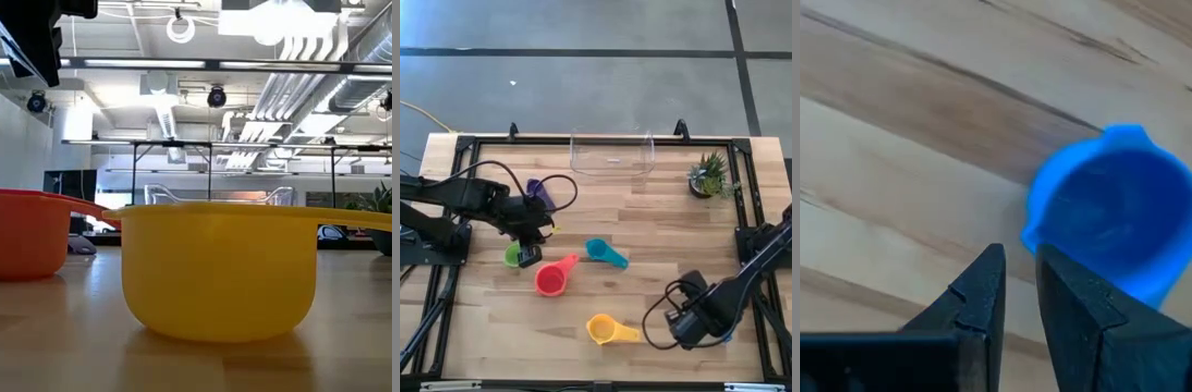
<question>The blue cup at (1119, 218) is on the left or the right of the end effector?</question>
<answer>right</answer>
